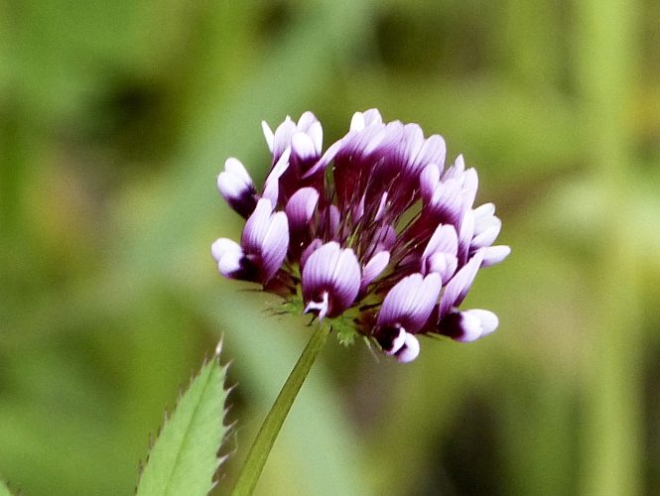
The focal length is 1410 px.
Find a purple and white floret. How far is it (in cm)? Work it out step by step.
Position in the image: (366, 231)
Edge pixels: (220, 175), (497, 320)
Span in pixels = √((497 − 220)² + (320 − 175)²) = 313 px
True span ≈ 2.6 cm
Distance = focal length × true span / span in pixels = 1410 × 2.6 / 313 = 11.7 cm
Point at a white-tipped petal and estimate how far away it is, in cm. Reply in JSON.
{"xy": [410, 302], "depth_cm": 11.0}
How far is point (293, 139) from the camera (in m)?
0.12
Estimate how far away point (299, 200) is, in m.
0.11
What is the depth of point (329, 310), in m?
0.11
